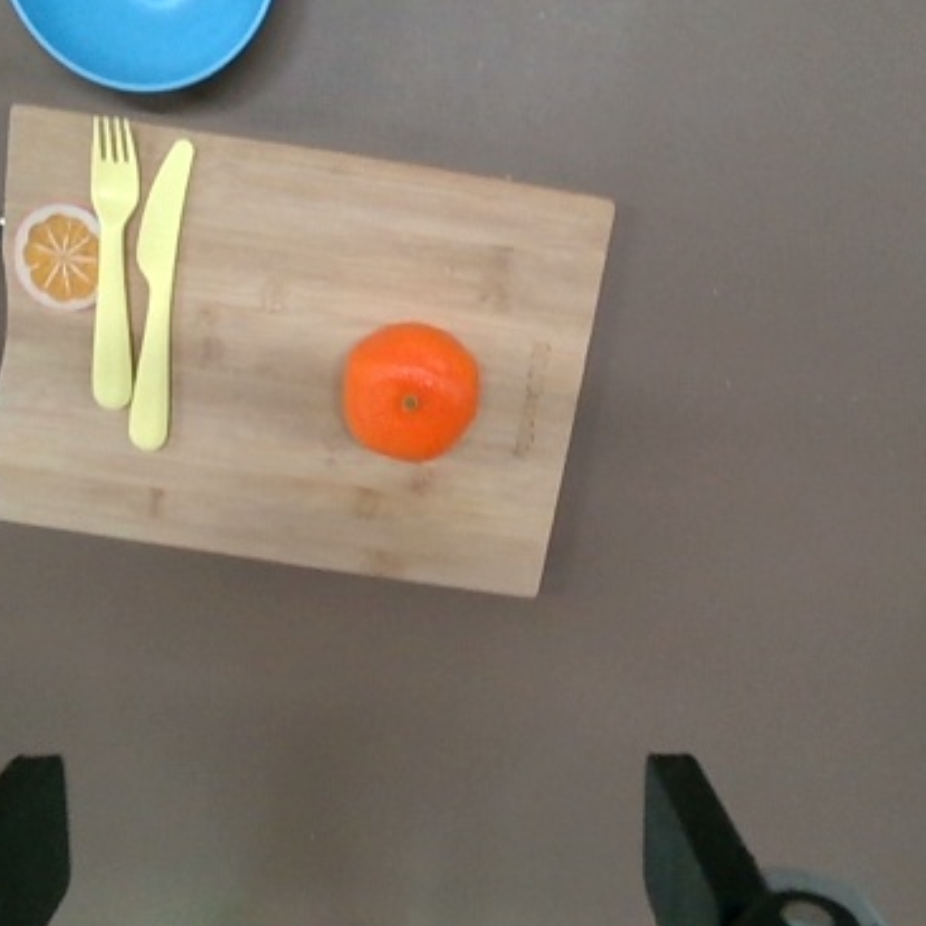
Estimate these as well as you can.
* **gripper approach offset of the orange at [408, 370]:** 34.6 centimeters
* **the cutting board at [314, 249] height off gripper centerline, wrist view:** up by 11.5 centimeters
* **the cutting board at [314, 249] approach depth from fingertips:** 39.1 centimeters
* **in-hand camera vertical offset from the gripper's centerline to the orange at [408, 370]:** up by 5.0 centimeters
